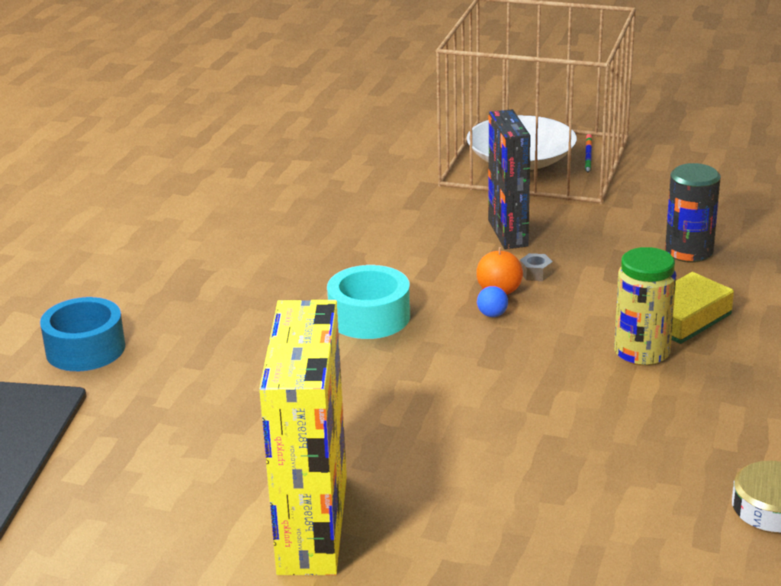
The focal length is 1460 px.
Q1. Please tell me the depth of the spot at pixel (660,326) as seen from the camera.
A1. ~1.74 metres

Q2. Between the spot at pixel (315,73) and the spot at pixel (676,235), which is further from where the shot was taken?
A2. The spot at pixel (315,73)

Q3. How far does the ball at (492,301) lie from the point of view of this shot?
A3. ~1.86 metres

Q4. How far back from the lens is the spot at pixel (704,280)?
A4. ~1.87 metres

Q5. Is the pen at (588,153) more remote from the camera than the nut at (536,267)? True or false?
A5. True

